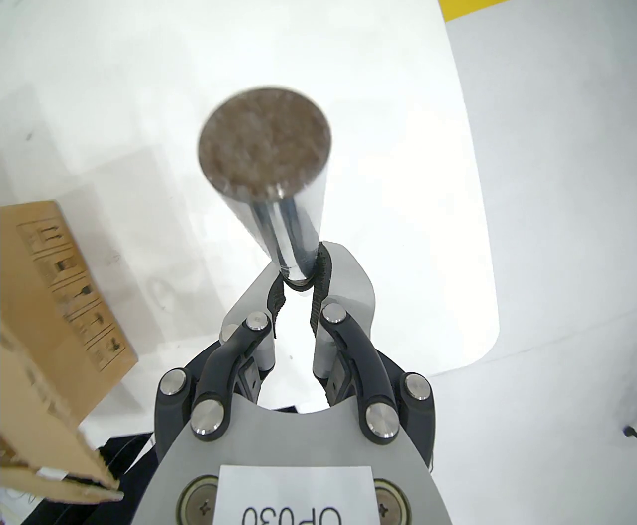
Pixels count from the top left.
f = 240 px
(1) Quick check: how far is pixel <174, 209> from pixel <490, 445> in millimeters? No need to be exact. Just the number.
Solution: 1686
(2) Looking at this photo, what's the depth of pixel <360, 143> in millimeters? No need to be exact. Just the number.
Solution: 230
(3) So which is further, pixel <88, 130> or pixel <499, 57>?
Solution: pixel <499, 57>
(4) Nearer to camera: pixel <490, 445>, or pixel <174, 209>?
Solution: pixel <174, 209>
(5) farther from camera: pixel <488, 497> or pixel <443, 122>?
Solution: pixel <488, 497>
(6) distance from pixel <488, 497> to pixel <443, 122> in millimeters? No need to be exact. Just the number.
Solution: 2046
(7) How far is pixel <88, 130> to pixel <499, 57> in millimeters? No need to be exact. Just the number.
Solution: 1069
